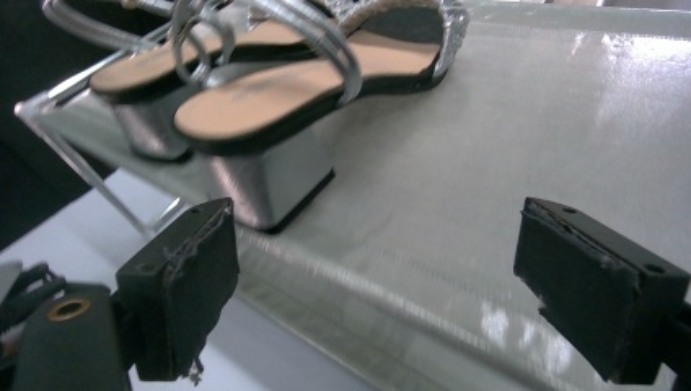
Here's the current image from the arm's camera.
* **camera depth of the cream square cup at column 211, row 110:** Not in frame
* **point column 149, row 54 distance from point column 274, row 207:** 15 cm
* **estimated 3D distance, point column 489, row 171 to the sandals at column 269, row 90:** 11 cm
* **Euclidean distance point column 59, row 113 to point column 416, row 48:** 29 cm
